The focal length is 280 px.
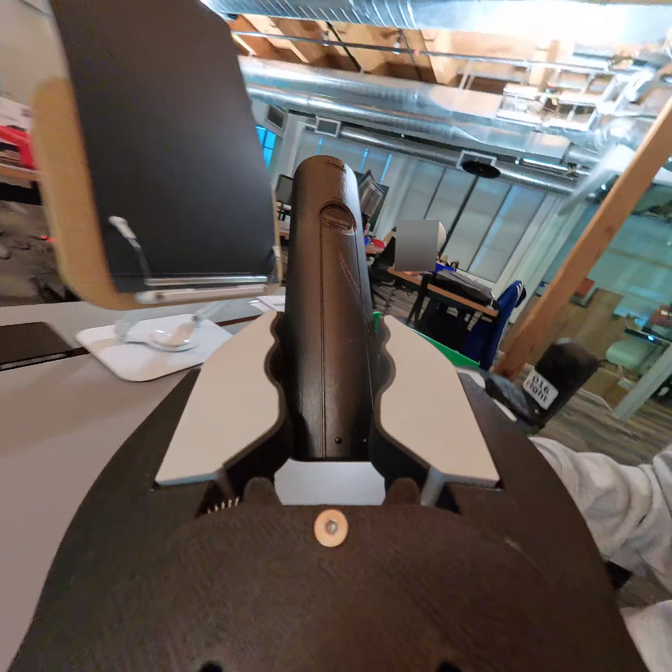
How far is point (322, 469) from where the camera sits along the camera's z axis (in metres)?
0.371

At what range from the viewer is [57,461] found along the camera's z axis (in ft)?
0.911

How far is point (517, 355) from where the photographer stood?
2.728m

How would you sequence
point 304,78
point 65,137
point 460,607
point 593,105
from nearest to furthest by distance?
point 460,607
point 65,137
point 593,105
point 304,78

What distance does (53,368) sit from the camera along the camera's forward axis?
377mm

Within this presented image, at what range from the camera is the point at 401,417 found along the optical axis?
0.075m

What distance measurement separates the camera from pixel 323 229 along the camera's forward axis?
0.144 meters

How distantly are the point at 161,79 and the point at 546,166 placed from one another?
6.510 meters

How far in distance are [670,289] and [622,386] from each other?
223.6 centimetres

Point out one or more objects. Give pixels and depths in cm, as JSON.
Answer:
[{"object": "tabletop", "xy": [54, 418], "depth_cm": 31.6}, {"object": "pale sleeve", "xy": [600, 509], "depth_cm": 37.0}]

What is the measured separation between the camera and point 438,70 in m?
3.840

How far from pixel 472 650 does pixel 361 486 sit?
1.196 feet

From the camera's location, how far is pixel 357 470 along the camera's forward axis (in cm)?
39.0

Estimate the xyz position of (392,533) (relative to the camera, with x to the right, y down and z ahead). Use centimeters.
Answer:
(1.0, 3.5, 4.9)

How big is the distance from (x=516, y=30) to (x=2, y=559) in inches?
133.79

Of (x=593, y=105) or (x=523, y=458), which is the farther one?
(x=593, y=105)

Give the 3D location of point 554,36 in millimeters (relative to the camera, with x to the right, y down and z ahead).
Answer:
(1541, -2108, 1985)

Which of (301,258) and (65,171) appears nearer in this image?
(301,258)
